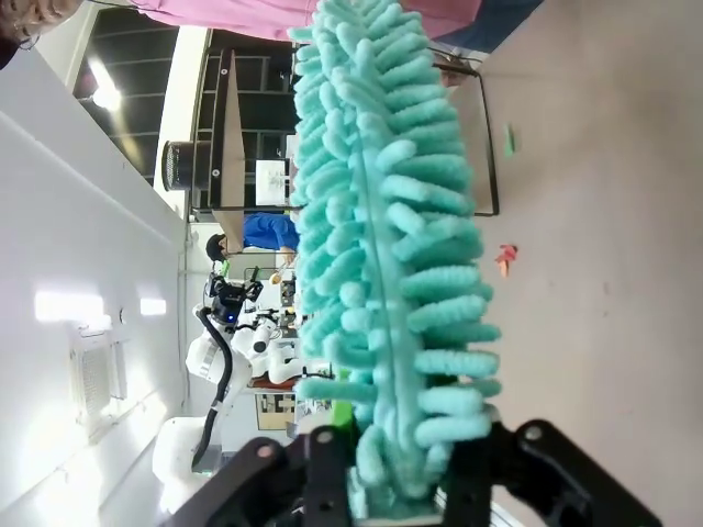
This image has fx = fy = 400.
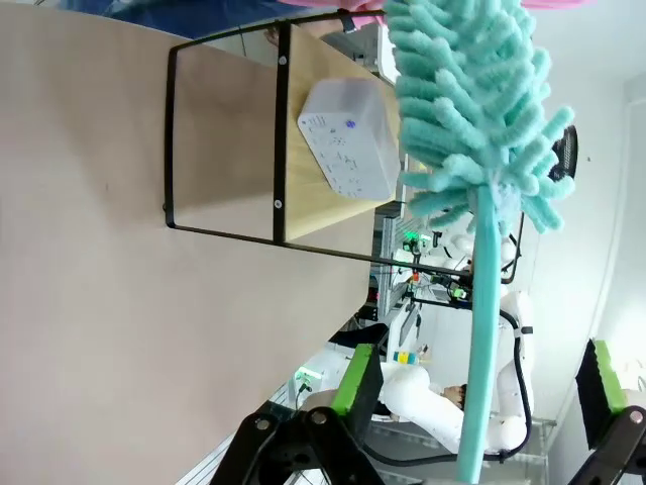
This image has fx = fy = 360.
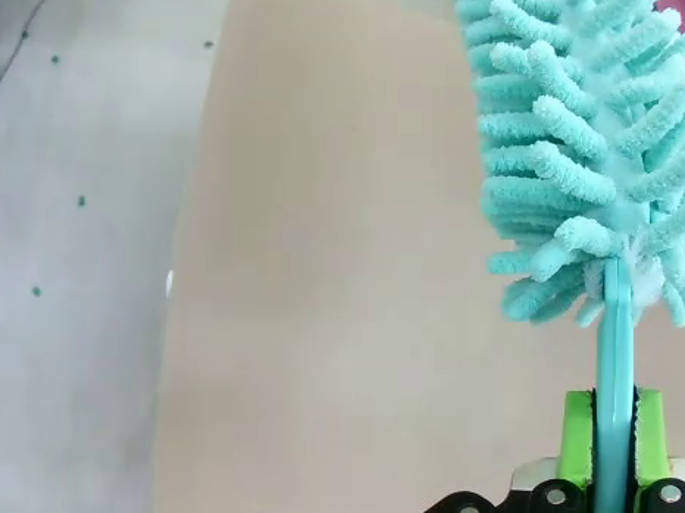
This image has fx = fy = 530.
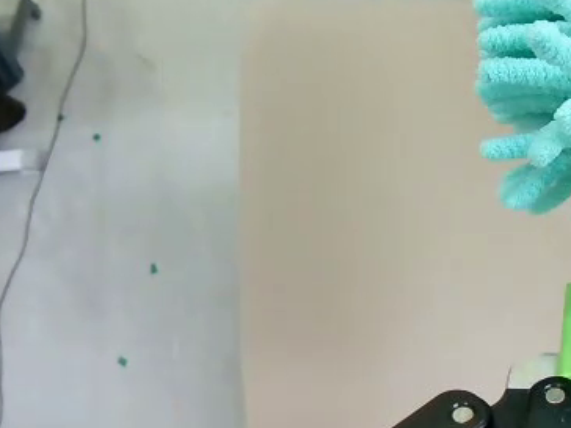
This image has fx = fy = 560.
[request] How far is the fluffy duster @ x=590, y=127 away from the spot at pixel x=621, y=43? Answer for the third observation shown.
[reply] about 1.3 inches
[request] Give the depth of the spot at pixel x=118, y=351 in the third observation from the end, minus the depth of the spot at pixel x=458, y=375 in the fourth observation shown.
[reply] -3.4 inches
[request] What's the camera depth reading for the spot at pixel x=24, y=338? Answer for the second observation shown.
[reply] about 9.4 inches
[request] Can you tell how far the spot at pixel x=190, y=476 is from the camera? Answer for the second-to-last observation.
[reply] about 14.0 inches
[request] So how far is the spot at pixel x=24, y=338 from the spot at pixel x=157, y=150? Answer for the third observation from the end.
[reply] about 11.0 inches
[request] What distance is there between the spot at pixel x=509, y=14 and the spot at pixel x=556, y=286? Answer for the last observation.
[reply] about 17.5 inches
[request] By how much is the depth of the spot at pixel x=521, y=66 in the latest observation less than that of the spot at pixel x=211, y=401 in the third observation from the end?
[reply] 20.0 inches
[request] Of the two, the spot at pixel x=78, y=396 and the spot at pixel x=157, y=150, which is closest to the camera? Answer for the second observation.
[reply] the spot at pixel x=78, y=396
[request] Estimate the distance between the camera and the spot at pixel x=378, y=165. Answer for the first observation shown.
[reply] about 4.4 inches
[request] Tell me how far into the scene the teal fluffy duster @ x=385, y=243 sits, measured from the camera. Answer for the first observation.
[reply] about 4.2 inches
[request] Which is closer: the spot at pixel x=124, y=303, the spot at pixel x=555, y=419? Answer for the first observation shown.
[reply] the spot at pixel x=555, y=419
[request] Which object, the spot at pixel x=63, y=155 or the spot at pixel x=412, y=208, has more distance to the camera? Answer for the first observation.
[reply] the spot at pixel x=63, y=155
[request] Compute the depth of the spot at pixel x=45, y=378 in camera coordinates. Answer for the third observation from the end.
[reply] about 10.3 inches
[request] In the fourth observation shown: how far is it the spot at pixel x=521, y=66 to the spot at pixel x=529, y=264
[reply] about 17.0 inches
